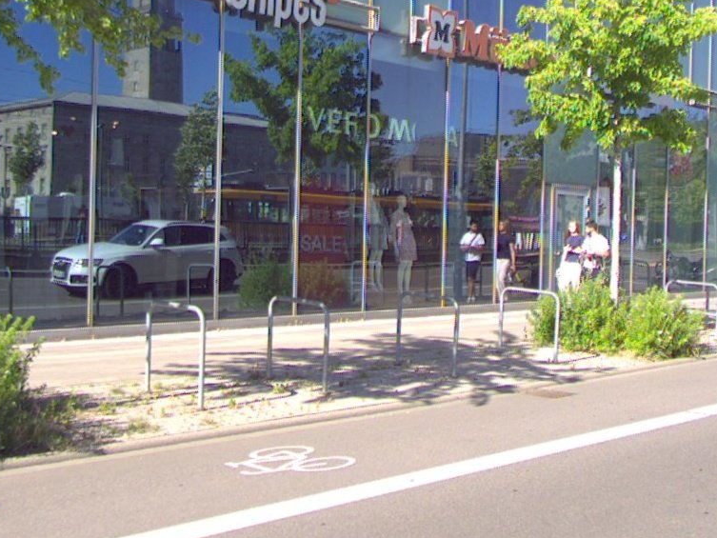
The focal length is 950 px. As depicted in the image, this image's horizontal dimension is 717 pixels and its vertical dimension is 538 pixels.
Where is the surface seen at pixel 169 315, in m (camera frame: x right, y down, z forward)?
(-3.13, 0.75, 15.49)

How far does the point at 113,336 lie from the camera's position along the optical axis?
11.7m

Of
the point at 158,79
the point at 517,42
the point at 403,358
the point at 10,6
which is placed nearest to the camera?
the point at 10,6

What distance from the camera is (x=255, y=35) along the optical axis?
18.0 meters

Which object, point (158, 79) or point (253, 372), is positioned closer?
point (253, 372)

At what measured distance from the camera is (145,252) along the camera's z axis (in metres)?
20.4

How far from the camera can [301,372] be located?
9991mm

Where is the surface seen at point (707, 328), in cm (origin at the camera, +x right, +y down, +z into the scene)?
(569, 92, 1625)

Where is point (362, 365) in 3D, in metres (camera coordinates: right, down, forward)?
(0.02, 1.04, 10.76)

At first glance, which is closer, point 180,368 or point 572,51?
point 180,368

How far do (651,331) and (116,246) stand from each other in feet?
38.1

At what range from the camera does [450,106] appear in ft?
54.5

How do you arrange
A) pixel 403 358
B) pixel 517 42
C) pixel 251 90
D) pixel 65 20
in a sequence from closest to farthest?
pixel 65 20 < pixel 403 358 < pixel 517 42 < pixel 251 90

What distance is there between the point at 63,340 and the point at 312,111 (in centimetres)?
780

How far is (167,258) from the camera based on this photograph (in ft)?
68.4

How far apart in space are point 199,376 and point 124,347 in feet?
5.96

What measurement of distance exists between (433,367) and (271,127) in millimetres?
8715

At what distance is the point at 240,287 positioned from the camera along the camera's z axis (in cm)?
1889

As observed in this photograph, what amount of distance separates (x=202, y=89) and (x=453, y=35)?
23.3m

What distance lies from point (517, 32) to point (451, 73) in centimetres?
240

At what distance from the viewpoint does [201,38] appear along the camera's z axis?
8.22 m

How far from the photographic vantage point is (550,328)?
14.0 meters

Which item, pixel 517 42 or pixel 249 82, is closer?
pixel 517 42
